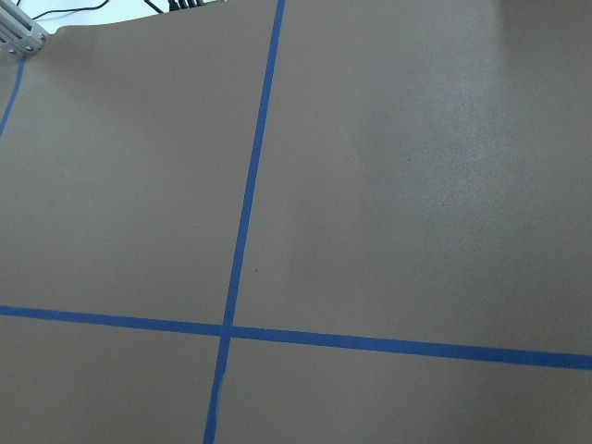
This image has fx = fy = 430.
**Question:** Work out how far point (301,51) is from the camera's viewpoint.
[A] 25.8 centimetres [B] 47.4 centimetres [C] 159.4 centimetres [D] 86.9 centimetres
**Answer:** [B]

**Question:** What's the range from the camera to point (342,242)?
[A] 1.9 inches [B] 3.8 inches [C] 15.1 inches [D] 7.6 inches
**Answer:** [C]

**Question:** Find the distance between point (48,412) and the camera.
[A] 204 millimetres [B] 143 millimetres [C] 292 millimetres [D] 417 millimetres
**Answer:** [D]

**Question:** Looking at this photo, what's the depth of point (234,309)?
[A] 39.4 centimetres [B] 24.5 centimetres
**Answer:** [A]

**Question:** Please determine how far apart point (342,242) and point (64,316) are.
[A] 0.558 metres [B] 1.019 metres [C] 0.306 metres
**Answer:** [C]

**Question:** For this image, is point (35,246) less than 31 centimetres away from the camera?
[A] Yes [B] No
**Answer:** [B]

